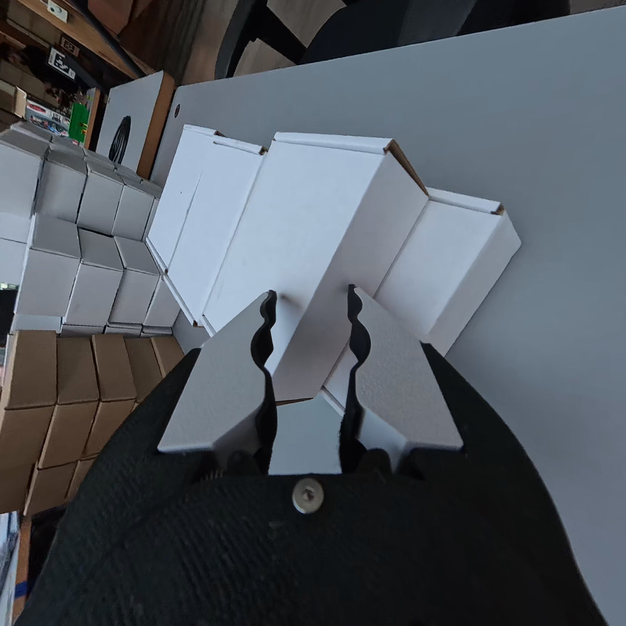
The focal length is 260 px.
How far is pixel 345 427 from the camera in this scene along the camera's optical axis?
23.3cm

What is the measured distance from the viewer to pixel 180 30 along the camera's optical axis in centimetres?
352.1

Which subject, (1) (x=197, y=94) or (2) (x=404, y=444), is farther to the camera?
(1) (x=197, y=94)

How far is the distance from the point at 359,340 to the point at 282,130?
14.59 inches

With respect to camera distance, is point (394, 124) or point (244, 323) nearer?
point (244, 323)

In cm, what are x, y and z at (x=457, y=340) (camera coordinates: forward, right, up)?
(18.6, 10.3, -2.0)

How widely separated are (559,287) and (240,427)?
0.190 meters

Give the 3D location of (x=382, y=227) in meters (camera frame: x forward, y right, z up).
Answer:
(0.151, 0.040, 0.049)

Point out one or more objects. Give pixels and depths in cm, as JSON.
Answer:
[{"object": "top white box", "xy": [315, 237], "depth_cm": 15.1}]

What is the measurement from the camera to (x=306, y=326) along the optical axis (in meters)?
0.154

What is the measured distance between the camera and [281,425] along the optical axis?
29.4 cm

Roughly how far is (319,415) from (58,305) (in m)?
0.432

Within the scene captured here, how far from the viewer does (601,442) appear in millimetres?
136

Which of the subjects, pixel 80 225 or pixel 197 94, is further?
pixel 197 94

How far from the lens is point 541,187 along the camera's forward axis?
0.165 meters

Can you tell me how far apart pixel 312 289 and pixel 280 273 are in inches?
1.18

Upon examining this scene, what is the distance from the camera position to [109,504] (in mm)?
52

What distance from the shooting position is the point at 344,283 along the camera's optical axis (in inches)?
6.08
